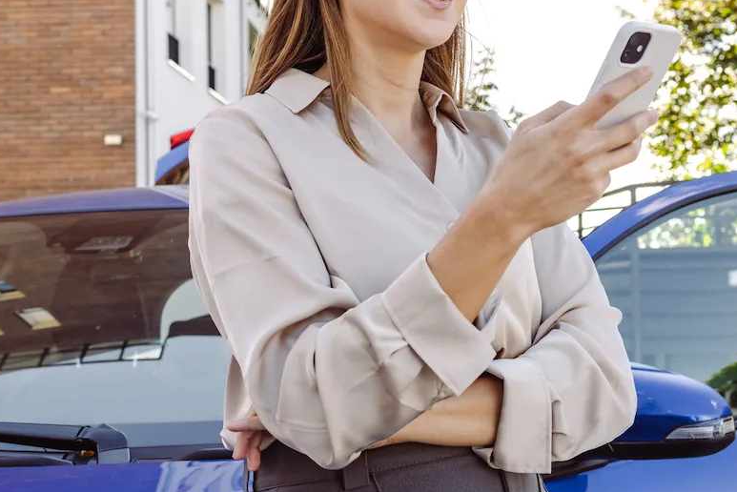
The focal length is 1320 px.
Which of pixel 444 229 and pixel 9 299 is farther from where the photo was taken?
pixel 9 299

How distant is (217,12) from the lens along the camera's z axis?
2063 cm

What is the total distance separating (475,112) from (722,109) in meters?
28.1

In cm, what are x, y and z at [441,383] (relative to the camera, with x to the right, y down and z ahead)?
(7, 14, 134)

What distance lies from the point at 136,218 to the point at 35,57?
43.6ft

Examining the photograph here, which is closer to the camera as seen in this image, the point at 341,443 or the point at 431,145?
the point at 341,443

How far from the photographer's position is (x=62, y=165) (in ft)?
51.2

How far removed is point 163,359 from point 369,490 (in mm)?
1414

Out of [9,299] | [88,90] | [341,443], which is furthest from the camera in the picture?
[88,90]

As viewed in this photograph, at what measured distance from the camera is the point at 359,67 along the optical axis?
168cm

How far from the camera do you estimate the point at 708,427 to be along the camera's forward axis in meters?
2.24

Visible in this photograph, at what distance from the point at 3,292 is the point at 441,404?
1.93 metres

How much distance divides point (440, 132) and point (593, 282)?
0.28 m

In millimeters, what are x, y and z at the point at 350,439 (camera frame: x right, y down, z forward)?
(-18, 196, 1345)

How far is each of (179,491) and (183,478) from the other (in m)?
0.06

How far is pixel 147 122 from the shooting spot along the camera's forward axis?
51.8 feet

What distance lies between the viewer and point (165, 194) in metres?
3.16

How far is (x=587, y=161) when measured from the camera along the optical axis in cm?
128

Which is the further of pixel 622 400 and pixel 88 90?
pixel 88 90

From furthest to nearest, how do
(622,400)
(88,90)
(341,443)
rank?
(88,90) > (622,400) > (341,443)

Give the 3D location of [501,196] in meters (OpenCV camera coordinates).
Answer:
(0.13, -0.05, 1.29)

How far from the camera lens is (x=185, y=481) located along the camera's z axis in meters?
2.17

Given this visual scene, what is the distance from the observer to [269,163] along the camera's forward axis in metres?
1.52
